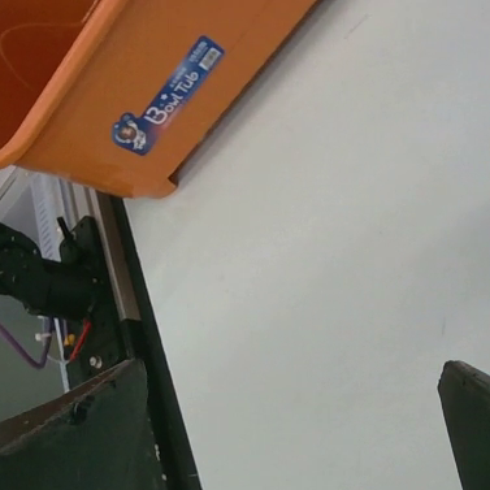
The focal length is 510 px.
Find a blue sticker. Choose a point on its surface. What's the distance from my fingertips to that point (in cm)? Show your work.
Where the fingertips would meet: pixel (293, 371), depth ≈ 14.9 cm
Blue sticker: pixel (168, 113), depth ≈ 45.2 cm
Ahead = object depth - fingertip depth = 45.2 - 14.9 = 30.3 cm
Right of the fingertips ≈ -11.4 cm
Down from the fingertips ≈ -19.6 cm
Straight-line distance = √(ahead² + right² + down²) = √(30.3² + (-11.4)² + (-19.6)²) = 37.8 cm
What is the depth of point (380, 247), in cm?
37.3
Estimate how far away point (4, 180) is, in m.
0.793
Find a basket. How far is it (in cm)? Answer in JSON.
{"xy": [72, 103], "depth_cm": 39.9}
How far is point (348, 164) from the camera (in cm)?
40.2
